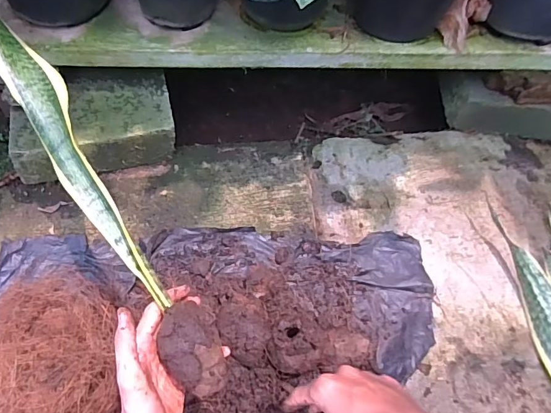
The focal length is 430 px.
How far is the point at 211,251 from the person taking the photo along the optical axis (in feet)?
2.131

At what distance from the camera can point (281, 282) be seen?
2.088ft

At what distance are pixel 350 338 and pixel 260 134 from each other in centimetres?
52.0

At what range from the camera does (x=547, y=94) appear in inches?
31.00

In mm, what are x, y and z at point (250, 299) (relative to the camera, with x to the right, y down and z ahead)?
(-37, 121, 569)

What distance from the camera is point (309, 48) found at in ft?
2.235

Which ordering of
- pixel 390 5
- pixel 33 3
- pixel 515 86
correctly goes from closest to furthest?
pixel 33 3
pixel 390 5
pixel 515 86

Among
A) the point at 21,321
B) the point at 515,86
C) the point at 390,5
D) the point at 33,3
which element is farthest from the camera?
the point at 515,86

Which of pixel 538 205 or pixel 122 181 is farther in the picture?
pixel 538 205

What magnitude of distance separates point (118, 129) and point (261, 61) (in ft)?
0.828

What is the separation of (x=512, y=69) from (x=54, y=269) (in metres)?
0.790

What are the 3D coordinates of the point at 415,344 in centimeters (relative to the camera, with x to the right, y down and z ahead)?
(17.8, 18.3, 62.0)

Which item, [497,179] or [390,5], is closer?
[390,5]

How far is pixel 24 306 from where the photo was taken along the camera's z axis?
1.720ft

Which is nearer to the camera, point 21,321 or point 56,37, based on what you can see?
point 21,321

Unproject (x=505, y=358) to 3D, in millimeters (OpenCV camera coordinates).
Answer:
(299, 202, 650)

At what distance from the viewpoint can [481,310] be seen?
2.227 ft

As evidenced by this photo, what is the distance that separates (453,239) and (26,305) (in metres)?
0.637

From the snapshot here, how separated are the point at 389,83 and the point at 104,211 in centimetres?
76.7

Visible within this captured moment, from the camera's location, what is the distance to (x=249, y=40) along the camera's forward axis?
0.675 meters

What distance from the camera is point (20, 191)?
65.1cm

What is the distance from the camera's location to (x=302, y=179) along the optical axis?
0.744 metres

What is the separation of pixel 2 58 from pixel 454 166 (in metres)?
0.721
